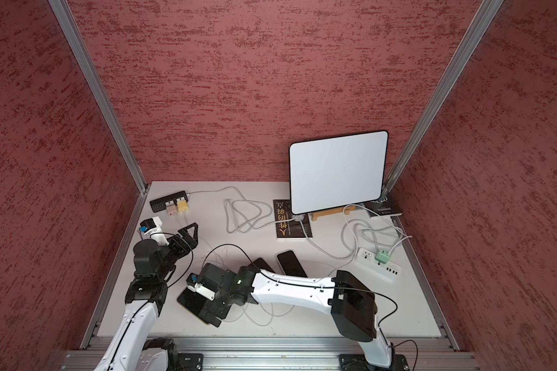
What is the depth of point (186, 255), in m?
0.72
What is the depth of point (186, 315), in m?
0.86
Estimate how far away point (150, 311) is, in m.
0.55
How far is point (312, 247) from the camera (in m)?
1.02
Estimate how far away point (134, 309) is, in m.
0.54
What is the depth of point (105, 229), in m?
0.96
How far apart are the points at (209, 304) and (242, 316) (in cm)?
18.9
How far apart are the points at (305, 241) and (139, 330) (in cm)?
69.4
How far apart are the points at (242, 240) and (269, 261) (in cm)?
15.1
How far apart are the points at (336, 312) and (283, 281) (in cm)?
11.8
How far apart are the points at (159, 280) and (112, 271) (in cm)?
50.2
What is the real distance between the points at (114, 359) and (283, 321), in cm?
54.1
